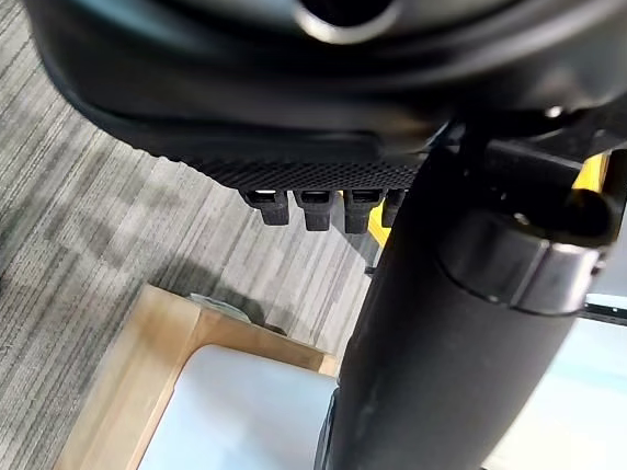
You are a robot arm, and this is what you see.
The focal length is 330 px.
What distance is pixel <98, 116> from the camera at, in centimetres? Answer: 6.0 centimetres
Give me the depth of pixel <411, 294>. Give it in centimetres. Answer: 5.9 centimetres
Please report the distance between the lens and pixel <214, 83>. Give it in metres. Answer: 0.052 metres
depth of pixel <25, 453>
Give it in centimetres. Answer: 49.6 centimetres
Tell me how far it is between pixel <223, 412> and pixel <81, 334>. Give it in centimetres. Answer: 29.9 centimetres
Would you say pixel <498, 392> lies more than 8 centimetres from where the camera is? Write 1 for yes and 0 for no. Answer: 0
